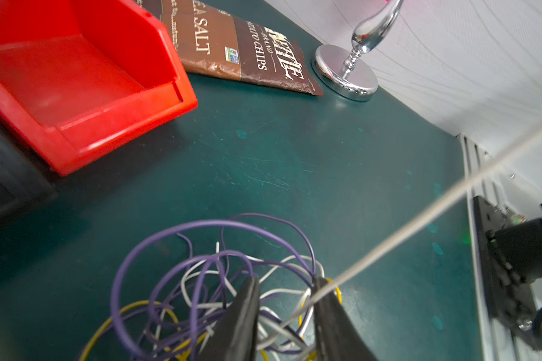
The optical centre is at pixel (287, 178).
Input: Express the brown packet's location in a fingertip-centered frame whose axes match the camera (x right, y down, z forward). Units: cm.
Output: (-8.4, -21.7, 18.8)
